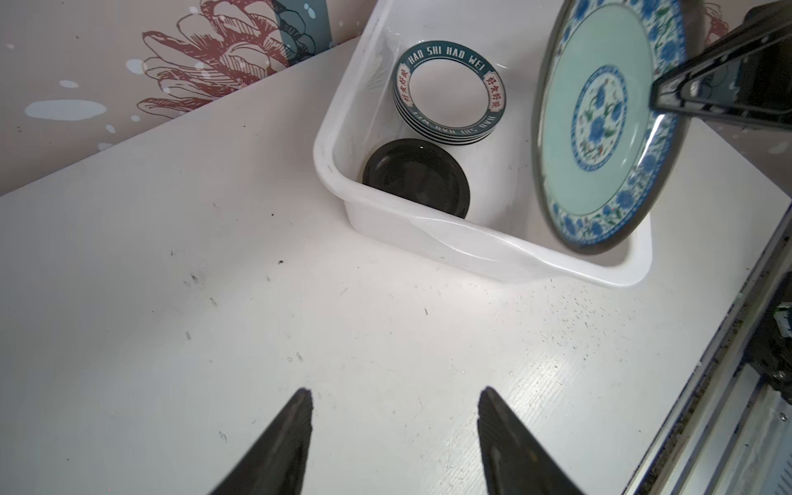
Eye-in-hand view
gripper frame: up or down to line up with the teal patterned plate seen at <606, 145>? Up.
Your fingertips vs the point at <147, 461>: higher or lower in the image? Higher.
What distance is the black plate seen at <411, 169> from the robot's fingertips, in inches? Around 13 in.
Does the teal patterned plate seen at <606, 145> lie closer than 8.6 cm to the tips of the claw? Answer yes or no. No.
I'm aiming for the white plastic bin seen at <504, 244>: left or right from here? Right.
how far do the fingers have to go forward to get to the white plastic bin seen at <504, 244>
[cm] Around 15 cm.
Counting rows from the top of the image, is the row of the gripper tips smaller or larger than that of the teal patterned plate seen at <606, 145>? Larger.
